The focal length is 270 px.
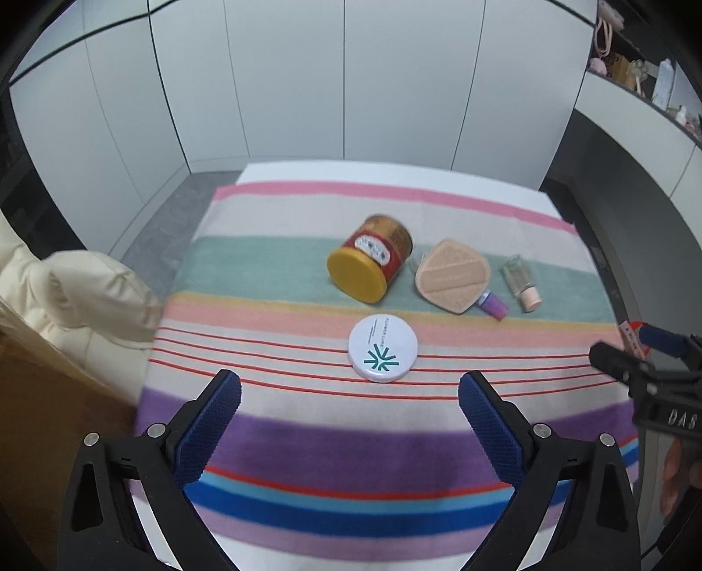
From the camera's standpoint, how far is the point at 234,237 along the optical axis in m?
0.295

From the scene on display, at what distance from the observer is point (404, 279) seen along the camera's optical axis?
265mm

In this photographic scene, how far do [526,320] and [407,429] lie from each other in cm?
17.1

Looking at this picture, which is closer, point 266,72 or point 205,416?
point 205,416

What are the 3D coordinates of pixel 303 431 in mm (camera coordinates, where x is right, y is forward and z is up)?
(-35, 186, -103)

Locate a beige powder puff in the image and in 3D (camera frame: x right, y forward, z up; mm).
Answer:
(453,275), at (92, 227, 19)

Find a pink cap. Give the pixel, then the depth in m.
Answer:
[531,298], 0.232 m

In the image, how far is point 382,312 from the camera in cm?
24.4

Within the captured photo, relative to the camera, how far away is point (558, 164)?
47.93 inches

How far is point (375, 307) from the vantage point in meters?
0.247

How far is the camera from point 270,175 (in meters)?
0.369

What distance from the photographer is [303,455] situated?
0.577 ft

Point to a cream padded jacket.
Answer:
(83, 285)

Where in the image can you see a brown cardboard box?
[48,395]

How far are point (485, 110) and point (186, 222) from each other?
1.313m

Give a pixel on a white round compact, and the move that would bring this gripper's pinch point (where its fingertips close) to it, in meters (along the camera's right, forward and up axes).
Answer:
[383,348], offset (0.027, 0.078, -0.006)

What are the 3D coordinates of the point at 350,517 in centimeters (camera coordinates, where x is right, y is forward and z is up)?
(0.1, 14.9, -16.1)

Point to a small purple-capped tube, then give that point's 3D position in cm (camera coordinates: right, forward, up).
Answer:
[493,304], at (14.0, 23.6, -0.7)

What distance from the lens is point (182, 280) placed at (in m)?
0.262

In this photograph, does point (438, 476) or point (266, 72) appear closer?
point (438, 476)

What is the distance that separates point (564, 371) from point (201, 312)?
0.379 meters

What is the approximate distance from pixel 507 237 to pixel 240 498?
406 mm

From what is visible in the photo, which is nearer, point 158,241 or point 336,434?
point 336,434
